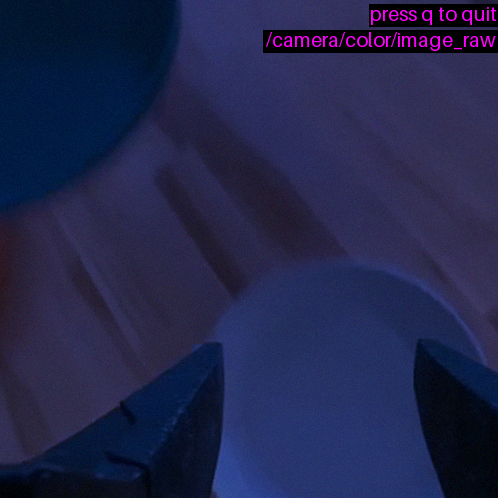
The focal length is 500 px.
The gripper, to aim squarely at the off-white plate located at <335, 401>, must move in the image down.
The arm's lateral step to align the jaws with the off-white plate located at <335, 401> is 3.1 centimetres to the right.
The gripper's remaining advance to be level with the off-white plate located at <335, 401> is 19.8 centimetres.
